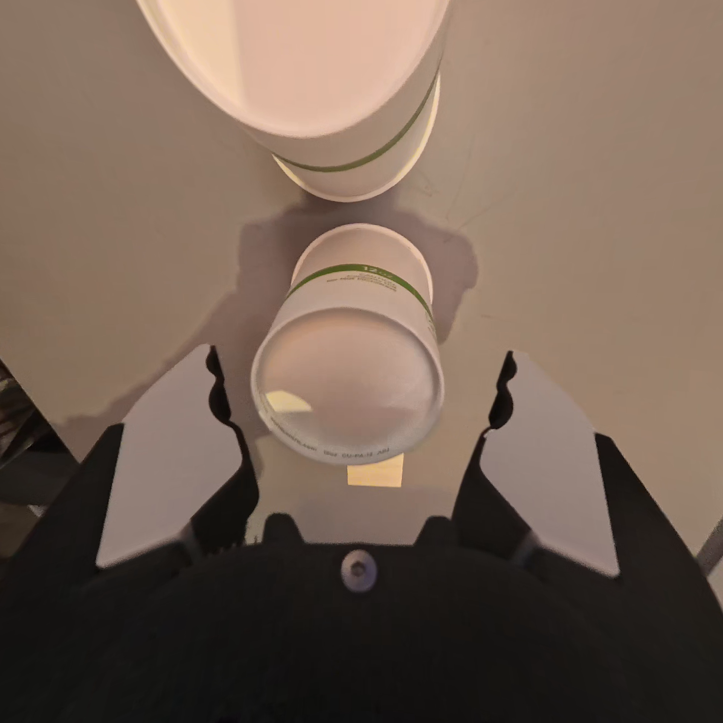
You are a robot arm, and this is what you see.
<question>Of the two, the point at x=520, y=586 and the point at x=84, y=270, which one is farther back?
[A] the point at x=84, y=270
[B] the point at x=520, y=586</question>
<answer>[A] the point at x=84, y=270</answer>
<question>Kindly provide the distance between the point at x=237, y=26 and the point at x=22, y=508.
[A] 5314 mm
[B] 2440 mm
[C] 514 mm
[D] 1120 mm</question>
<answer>[B] 2440 mm</answer>
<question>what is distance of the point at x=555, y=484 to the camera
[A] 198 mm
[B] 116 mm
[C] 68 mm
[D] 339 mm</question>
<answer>[C] 68 mm</answer>
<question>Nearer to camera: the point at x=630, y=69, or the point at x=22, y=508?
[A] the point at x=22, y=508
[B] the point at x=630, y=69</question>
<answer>[B] the point at x=630, y=69</answer>
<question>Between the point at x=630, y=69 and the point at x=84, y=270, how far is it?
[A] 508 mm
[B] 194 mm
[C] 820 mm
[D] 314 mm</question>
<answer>[D] 314 mm</answer>
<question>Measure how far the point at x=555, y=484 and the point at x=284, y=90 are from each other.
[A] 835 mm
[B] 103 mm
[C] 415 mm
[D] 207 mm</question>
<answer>[B] 103 mm</answer>
